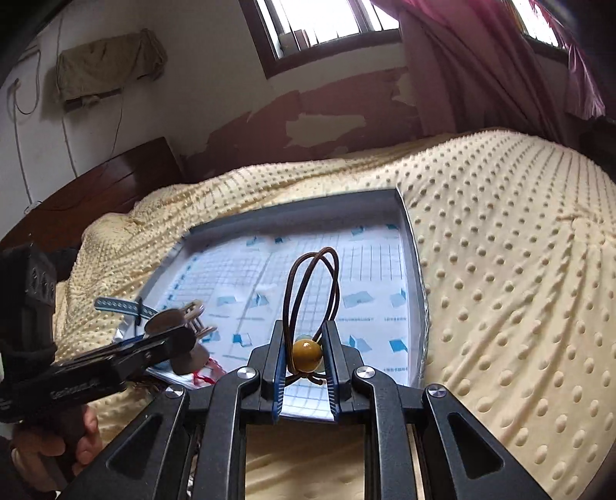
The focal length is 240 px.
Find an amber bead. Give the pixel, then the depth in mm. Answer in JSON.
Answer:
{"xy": [307, 351], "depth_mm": 102}

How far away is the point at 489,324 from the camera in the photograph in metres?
0.134

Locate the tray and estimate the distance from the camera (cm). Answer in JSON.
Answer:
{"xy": [412, 250], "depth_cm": 19.2}

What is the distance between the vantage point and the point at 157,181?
1230mm

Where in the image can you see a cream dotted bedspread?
[520, 277]

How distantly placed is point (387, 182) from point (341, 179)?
226 millimetres

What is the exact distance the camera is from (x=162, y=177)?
1258 millimetres

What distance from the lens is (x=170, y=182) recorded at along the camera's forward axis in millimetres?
1316

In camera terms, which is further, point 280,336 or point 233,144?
point 233,144

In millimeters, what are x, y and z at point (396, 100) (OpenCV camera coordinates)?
(368, -663, 713)

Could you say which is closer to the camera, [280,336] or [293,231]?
[280,336]

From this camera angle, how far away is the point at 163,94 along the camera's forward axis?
1.063 metres

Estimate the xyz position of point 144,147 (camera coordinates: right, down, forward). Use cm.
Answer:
(-101.8, -77.1, 111.4)

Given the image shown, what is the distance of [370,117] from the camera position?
81.0 centimetres

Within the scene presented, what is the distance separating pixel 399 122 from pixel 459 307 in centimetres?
90.4

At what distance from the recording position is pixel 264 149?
1115 millimetres

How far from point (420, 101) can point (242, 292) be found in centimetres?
90.3

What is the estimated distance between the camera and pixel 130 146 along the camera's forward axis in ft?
3.418

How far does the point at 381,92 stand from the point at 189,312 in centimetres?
100.3

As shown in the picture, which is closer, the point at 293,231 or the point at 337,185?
the point at 293,231
